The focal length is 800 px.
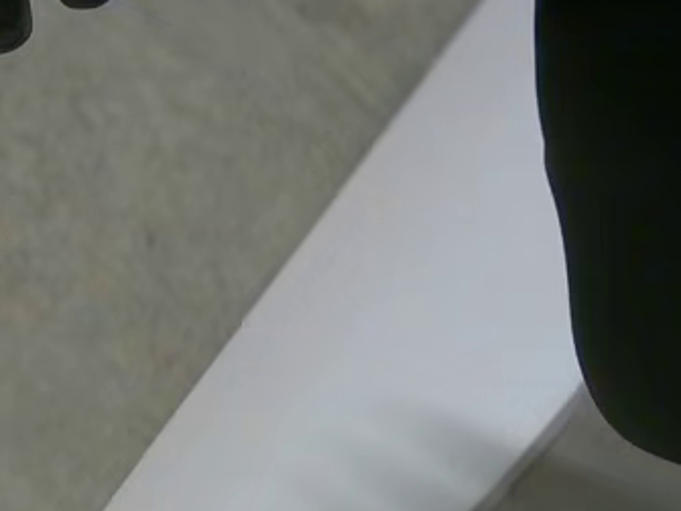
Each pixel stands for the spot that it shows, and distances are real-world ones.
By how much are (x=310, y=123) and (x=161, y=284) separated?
18.0 cm

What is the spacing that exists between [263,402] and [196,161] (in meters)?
0.202

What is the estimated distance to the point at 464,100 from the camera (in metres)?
0.615

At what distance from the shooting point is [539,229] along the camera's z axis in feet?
1.481

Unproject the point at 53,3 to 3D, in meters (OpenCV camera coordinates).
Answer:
(-0.211, -0.186, 0.577)

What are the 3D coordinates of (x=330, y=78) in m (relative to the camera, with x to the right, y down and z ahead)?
(-0.010, -0.145, 0.669)

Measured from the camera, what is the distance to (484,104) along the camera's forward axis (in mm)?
591

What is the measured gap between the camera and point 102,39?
59.3 cm

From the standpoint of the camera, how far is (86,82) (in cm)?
58.9

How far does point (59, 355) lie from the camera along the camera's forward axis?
0.591 meters

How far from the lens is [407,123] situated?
0.668m

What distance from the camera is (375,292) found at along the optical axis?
53.3cm

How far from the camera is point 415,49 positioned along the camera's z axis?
2.294 feet

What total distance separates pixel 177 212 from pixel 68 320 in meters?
0.120

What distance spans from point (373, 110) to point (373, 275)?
7.59 inches

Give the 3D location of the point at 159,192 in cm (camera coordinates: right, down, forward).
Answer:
(-14.2, -4.9, 61.6)

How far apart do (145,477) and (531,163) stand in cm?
35.7

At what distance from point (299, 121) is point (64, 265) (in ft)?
0.731
